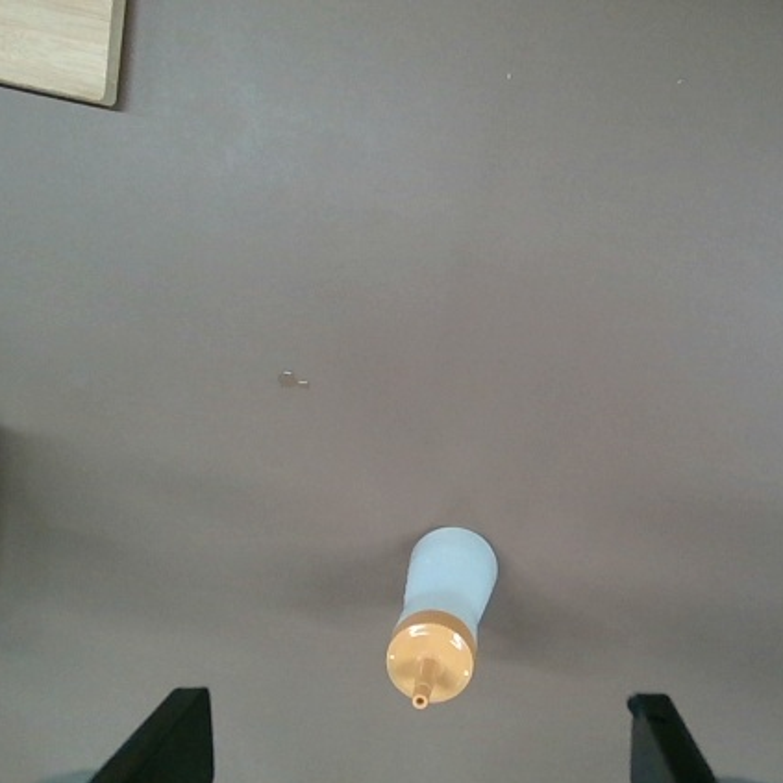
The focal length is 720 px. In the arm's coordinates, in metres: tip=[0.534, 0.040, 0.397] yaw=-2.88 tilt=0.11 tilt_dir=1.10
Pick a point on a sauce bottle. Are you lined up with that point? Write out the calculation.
Sauce bottle: pixel (439, 621)
Going straight down, the gripper lands at: (492, 424)
Error right in the picture ≈ -0.028 m
Error up in the picture ≈ -0.096 m
Picture right, in the arm's axes = (cos(yaw), sin(yaw)) = (cos(-2.88), sin(-2.88)) = (-0.966, -0.259)
Picture up, in the arm's axes = (-sin(yaw), cos(yaw)) = (0.259, -0.966)
Move = error right × picture right + error up × picture up = -0.028 × (-0.966, -0.259) + (-0.096) × (0.259, -0.966) = (0.002, 0.100) m
New position = tip + move = (0.534, 0.040) + (0.002, 0.100) = (0.536, 0.140) m
Distance to move = √(0.002² + 0.100²) = 0.100 m
Lined up (within 0.02 m)? 0.100 ≥ 0.02, so no
